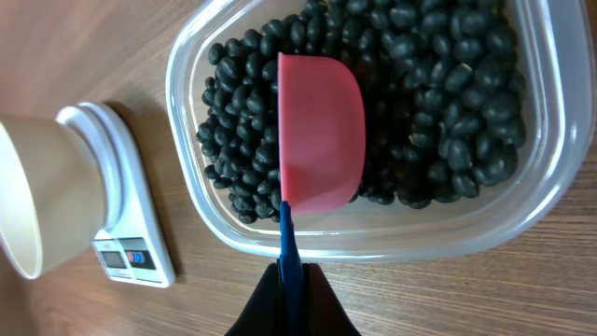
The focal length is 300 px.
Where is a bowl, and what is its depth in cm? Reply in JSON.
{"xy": [446, 239], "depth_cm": 9.7}
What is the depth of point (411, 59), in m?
0.105
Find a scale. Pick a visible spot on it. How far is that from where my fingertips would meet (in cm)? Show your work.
Where the fingertips would meet: at (294, 278), depth ≈ 9.5 cm
Scale: at (129, 245), depth ≈ 34.1 cm
Ahead = object depth - fingertip depth = 34.1 - 9.5 = 24.6 cm
Right of the fingertips ≈ -18.8 cm
Down from the fingertips ≈ 5.4 cm
Total distance = sqrt(ahead^2 + right^2 + down^2) = sqrt(24.6^2 + (-18.8)^2 + 5.4^2) = 31.4 cm
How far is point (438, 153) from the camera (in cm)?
10.8
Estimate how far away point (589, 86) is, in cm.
7.1
